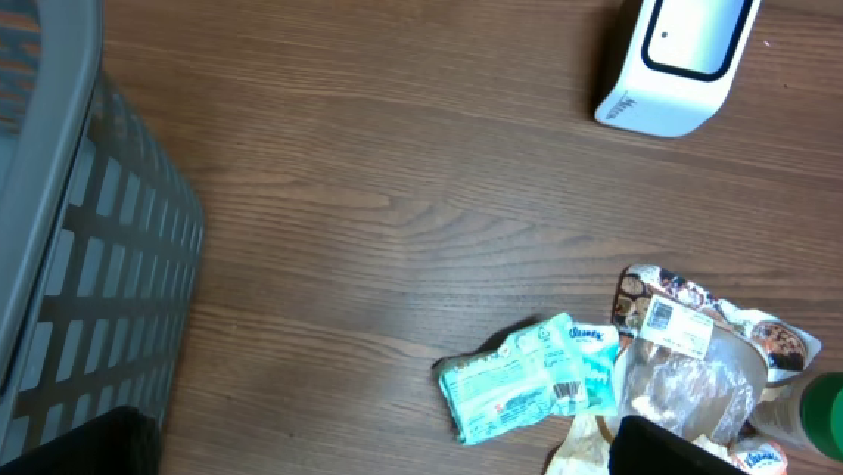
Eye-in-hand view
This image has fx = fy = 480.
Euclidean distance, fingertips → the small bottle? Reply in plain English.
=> The distance from the fingertips to the small bottle is 16.4 inches.
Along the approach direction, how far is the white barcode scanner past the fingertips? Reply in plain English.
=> In the gripper's forward direction, the gap from the tips to the white barcode scanner measures 13.6 inches.
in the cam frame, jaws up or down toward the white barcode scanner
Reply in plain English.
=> In the camera picture, the vertical way to aim at the white barcode scanner is up.
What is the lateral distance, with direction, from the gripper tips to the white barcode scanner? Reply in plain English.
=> Measured left/right from the fingertips, the white barcode scanner sits 9.4 inches right.
